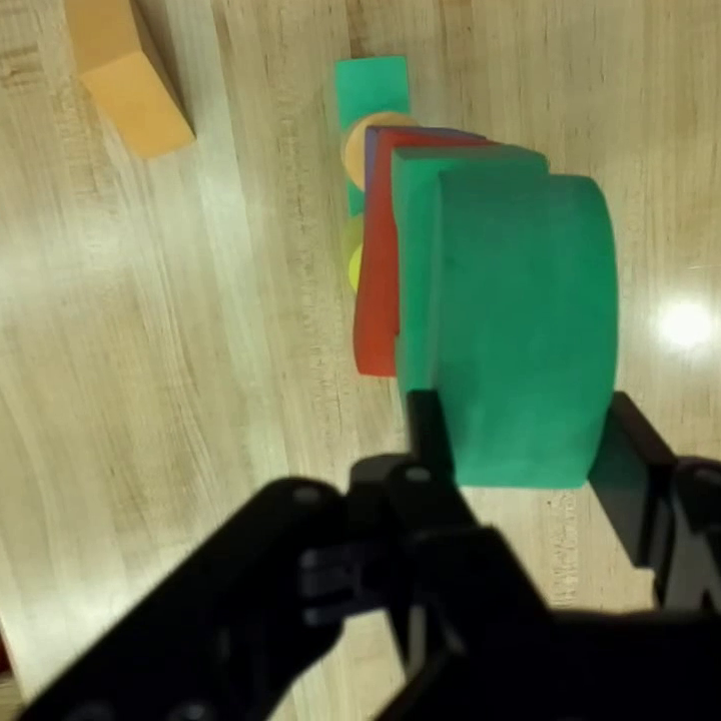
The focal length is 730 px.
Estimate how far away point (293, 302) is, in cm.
51.0
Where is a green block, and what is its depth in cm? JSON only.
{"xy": [525, 256], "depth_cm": 16.0}
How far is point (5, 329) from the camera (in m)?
0.497
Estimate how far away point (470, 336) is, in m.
0.158
